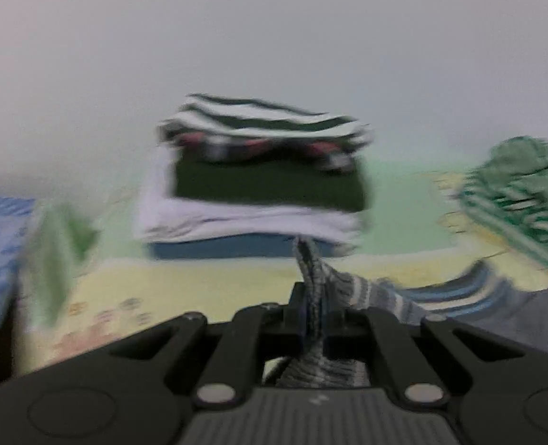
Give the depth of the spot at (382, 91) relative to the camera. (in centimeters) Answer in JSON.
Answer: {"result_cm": 52.8}
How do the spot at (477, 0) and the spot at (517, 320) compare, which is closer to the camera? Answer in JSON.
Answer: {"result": "spot at (517, 320)"}
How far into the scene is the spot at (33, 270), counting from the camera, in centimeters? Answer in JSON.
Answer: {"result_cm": 41.2}
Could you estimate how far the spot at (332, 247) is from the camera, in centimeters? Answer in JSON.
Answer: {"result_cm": 39.7}
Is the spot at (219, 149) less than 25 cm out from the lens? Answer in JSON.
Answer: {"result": false}
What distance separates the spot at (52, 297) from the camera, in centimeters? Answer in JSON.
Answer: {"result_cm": 43.2}
